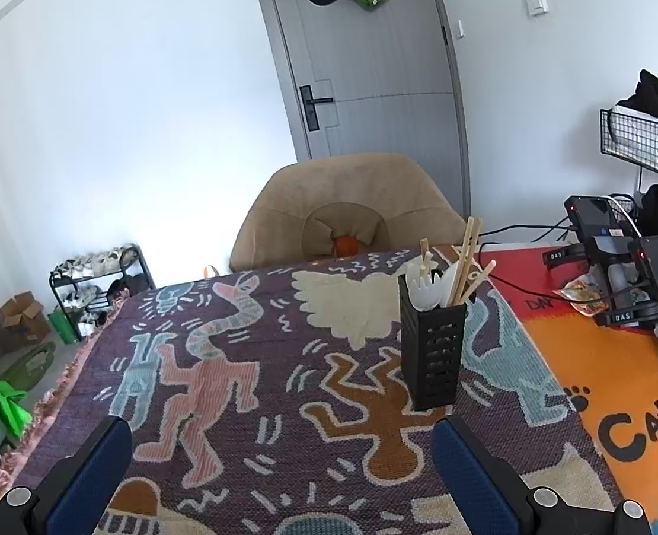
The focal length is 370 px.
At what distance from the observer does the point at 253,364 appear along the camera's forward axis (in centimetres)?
45.3

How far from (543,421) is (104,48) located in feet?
7.26

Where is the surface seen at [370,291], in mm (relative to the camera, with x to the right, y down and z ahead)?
(66, 37, 573)

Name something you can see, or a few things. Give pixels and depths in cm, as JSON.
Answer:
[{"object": "white spoon", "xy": [428, 284], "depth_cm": 29.7}]

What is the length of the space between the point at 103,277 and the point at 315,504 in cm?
214.6

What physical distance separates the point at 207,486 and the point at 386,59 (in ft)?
5.94

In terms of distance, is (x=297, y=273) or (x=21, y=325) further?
(x=21, y=325)

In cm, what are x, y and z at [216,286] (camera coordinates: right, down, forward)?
(-21.5, 3.4, 67.9)

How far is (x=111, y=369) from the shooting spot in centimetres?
47.5

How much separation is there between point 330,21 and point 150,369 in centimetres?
169.3

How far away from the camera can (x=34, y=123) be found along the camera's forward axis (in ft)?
5.01

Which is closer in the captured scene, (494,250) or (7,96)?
(494,250)

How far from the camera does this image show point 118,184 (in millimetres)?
1769

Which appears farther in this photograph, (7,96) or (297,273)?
(7,96)

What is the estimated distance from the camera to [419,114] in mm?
1687

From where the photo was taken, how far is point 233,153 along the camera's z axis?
1747 millimetres

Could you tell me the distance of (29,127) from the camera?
5.028 feet

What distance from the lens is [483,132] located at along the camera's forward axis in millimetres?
1498
